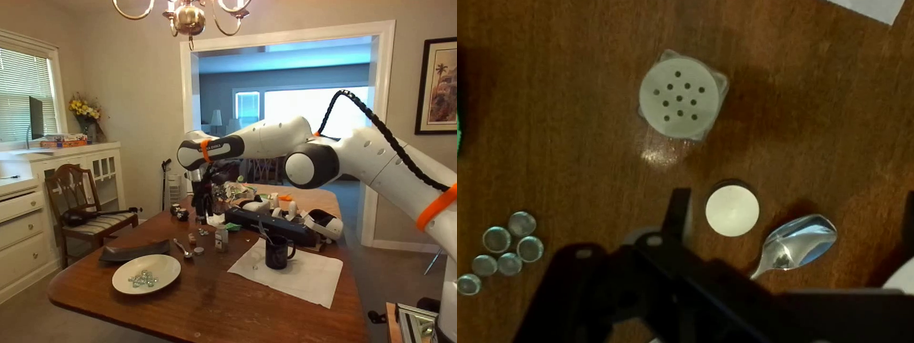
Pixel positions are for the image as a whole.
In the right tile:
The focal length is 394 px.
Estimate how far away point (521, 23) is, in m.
0.281
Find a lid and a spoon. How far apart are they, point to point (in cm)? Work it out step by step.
Lid: at (732, 211), depth ≈ 30.3 cm
Spoon: at (801, 242), depth ≈ 29.9 cm
Difference in the image plane ≈ 5.7 cm
Depth difference = 30.3 - 29.9 = 0.4 cm
Distance = sqrt(difference in the image plane^2 + depth difference^2) = sqrt(5.7^2 + 0.4^2) = 5.7 cm
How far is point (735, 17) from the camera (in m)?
0.285
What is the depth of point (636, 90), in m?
0.293
